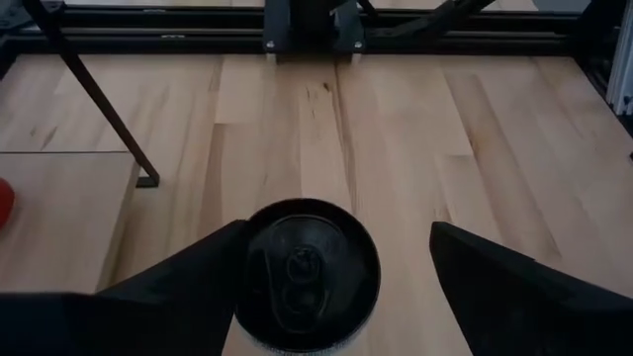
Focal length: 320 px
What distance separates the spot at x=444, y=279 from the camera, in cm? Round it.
approx. 10 cm
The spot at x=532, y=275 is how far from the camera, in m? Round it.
approx. 0.07 m
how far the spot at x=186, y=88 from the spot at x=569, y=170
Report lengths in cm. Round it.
approx. 44 cm
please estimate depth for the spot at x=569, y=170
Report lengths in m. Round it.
approx. 0.34 m
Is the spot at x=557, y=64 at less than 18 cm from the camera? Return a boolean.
false
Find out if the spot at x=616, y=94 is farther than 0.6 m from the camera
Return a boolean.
false
